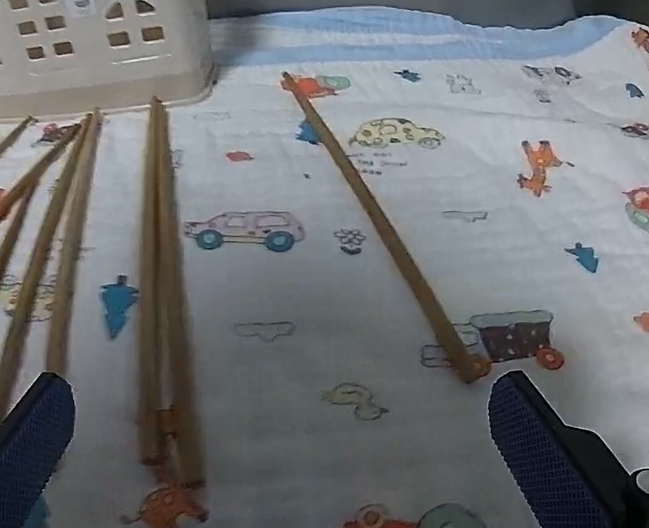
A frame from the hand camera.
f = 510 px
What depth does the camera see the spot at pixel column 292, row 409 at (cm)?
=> 17.9 cm
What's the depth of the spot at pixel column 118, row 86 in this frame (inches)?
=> 11.9 in
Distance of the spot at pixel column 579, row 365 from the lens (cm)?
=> 18.5 cm
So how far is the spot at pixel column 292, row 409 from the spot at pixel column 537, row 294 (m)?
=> 0.115 m
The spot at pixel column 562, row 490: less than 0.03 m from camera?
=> no
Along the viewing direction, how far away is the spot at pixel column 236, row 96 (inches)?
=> 12.7 in
